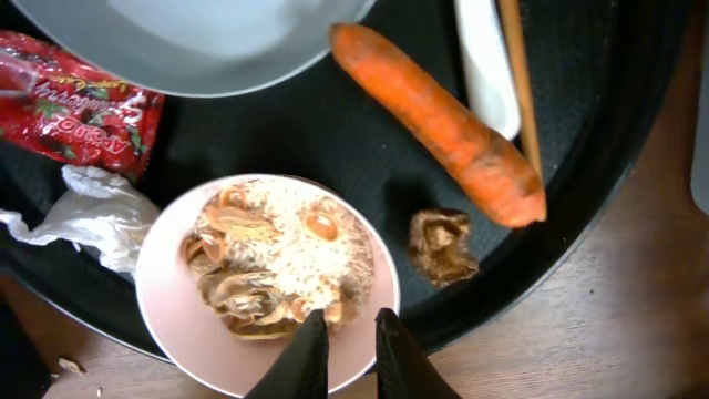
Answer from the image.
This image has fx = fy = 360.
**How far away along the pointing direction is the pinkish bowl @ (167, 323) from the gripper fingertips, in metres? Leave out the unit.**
0.061

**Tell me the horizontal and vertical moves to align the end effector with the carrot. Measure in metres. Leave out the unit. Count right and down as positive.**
(0.039, -0.037)

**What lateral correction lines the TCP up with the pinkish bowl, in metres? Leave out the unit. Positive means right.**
-0.092

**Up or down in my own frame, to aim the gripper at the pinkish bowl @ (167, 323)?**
down

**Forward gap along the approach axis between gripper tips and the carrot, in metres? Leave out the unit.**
0.085

